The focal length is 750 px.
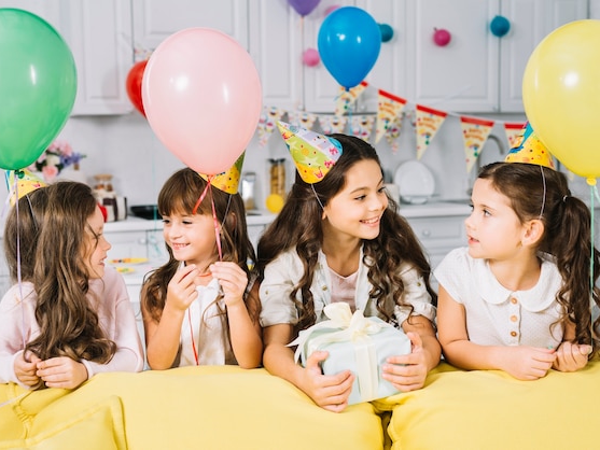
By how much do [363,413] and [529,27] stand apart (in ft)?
11.8

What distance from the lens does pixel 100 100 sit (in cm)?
371

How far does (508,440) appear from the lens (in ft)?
4.30

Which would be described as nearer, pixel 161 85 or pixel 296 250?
pixel 161 85

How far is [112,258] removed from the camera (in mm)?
3525

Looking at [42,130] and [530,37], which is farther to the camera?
[530,37]

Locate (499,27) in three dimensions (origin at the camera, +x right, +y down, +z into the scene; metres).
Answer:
(1.13, -1.12, 4.27)

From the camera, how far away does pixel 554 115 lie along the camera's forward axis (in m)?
1.45

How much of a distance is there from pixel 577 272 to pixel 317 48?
8.46 feet

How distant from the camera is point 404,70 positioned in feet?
13.7

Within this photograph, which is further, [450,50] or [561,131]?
[450,50]

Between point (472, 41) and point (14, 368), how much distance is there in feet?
11.5

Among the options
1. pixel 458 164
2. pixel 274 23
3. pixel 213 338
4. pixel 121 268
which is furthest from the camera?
pixel 458 164

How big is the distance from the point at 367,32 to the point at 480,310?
182cm

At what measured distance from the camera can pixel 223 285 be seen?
5.38 feet

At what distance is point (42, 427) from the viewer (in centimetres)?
142

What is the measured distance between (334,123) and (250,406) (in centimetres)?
290

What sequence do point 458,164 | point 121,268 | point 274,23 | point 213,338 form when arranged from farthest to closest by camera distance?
point 458,164
point 274,23
point 121,268
point 213,338

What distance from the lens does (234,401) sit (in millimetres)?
1356

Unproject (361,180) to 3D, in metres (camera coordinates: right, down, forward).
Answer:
(0.15, -0.11, 1.87)

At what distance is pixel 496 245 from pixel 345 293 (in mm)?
422

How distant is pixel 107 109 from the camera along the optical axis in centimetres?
371

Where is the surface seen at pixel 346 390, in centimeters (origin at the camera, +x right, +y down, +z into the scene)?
(9, 31, 140)
